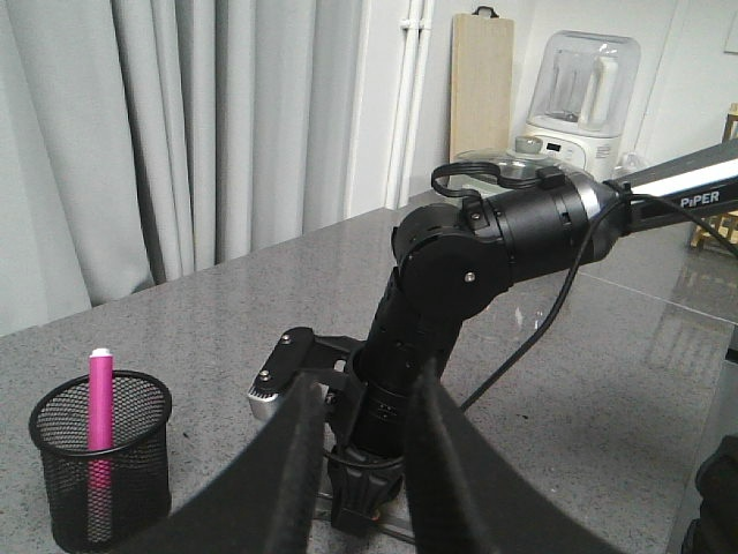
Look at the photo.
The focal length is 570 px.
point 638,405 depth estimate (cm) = 63.3
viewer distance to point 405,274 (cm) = 33.1
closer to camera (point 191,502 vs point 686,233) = point 191,502
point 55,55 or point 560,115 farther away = point 560,115
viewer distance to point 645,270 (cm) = 99.2
